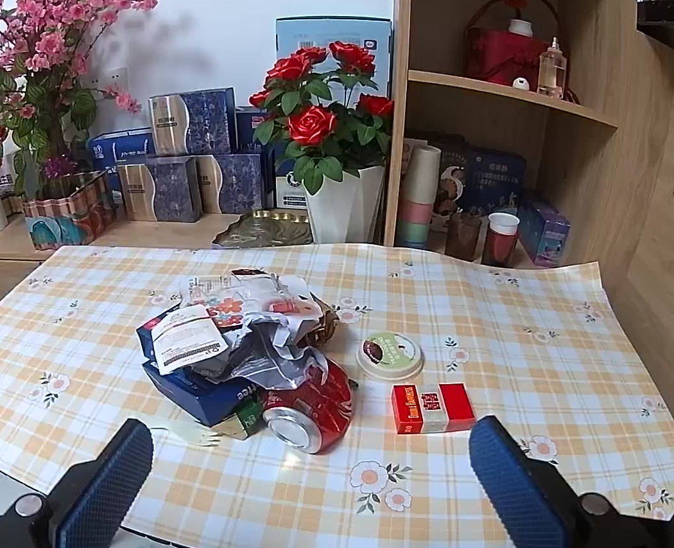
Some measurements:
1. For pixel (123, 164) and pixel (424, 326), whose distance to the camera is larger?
Pixel (123, 164).
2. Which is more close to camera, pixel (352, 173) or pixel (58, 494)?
Pixel (58, 494).
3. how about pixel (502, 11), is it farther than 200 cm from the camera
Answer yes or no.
No.
